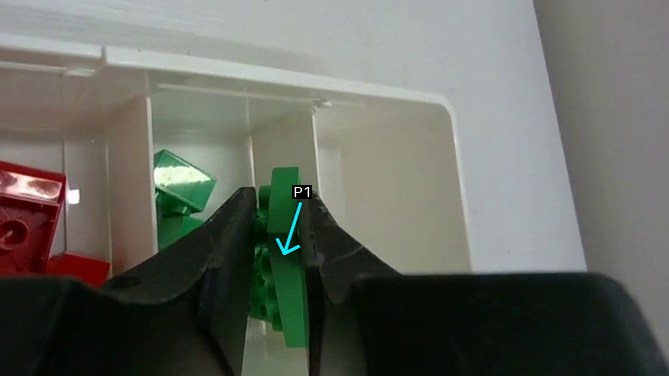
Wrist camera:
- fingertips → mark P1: 2 centimetres.
